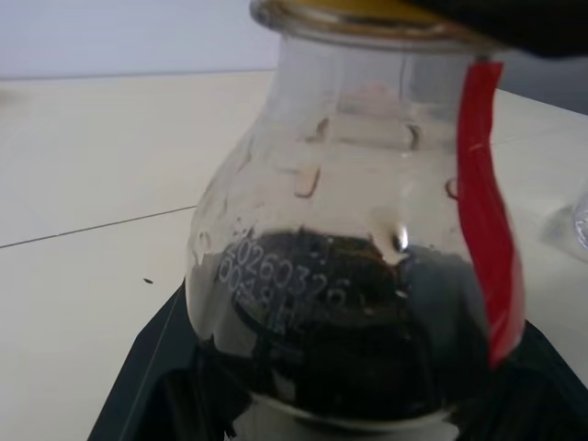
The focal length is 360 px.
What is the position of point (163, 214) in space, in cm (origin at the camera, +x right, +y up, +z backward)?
(-9.0, 0.5, -24.9)

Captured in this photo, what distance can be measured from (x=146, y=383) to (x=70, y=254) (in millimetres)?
189

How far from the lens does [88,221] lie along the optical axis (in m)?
0.240

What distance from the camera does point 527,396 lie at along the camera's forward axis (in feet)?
0.215

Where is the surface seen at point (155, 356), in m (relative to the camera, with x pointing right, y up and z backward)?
(-0.025, -0.024, -0.063)

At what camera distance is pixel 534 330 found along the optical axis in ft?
0.244

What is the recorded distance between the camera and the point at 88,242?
0.224 metres

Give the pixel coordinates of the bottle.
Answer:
(357, 267)

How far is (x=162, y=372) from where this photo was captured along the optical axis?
0.061 m

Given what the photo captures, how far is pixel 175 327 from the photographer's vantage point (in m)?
0.069

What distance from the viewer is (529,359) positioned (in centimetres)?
6.7

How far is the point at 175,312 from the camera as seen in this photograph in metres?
0.072

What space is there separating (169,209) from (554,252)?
271mm
